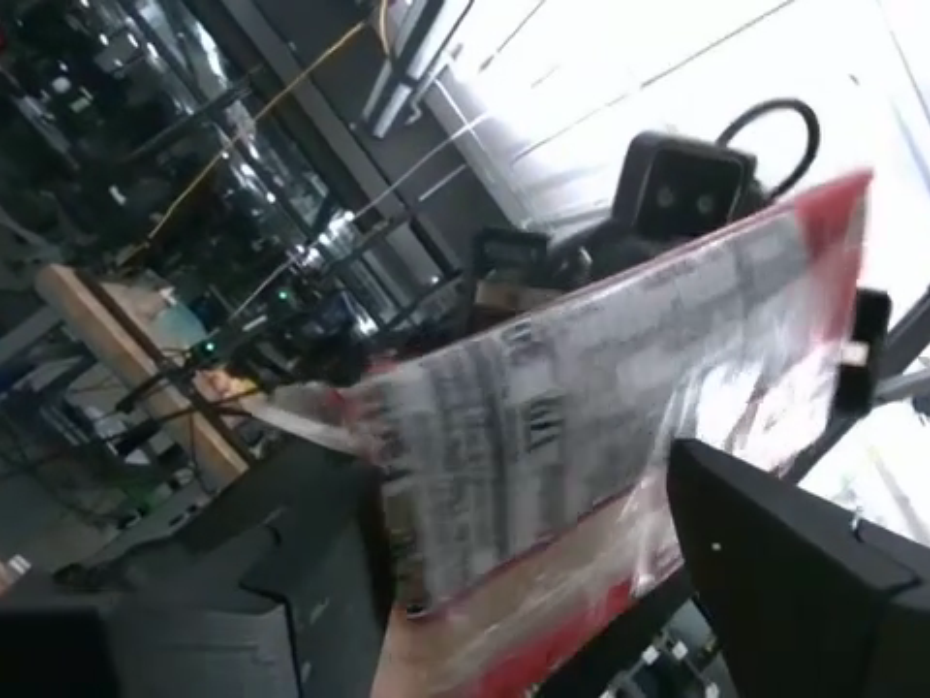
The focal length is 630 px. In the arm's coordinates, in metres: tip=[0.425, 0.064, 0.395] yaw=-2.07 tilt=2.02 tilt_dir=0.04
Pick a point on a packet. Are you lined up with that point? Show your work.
Packet: at (619, 419)
Where the gripper would land if it went straight down: (546, 464)
Gap right in the picture ≈ 0.004 m
Gap up in the picture ≈ 0.000 m
Picture right, in the arm's axes = (cos(yaw), sin(yaw)) = (cos(-2.07), sin(-2.07)) = (-0.479, -0.878)
Picture up, in the arm's axes = (-sin(yaw), cos(yaw)) = (0.878, -0.479)
Move = gap right × picture right + gap up × picture up = 0.004 × (-0.479, -0.878) + 0.000 × (0.878, -0.479) = (-0.002, -0.004) m
Target = tip + move = (0.425, 0.064) + (-0.002, -0.004) = (0.423, 0.060) m
Length of the move = √((-0.002)² + (-0.004)²) = 0.004 m
Lined up (within 0.02 m)? 0.004 < 0.02, so yes
